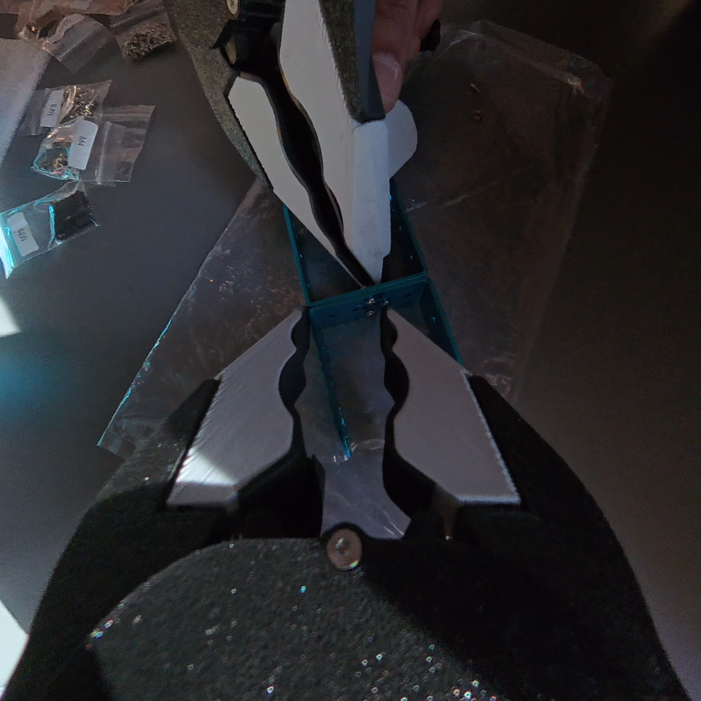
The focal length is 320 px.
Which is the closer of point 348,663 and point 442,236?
point 348,663

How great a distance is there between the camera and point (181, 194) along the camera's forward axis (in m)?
0.189

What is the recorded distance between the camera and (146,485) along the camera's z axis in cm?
6.5

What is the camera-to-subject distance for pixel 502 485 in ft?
0.218

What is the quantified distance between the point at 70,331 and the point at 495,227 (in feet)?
0.776

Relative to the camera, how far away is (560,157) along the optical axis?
0.176m

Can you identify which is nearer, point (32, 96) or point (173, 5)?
point (173, 5)

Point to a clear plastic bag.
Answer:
(483, 208)

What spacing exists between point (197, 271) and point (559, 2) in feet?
0.941

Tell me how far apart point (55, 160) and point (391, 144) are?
21.8 centimetres

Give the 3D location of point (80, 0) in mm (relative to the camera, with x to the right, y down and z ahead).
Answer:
(-200, -259, 227)

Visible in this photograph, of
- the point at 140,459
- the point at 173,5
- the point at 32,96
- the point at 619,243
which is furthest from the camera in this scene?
the point at 32,96

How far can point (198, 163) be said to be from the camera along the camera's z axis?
19.4 centimetres

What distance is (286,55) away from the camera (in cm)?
10.6

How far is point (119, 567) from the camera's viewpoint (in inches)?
2.10

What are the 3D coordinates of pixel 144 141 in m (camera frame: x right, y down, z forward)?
(-0.132, -0.134, 0.200)

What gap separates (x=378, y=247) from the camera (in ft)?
0.442

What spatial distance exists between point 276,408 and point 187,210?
0.531 ft
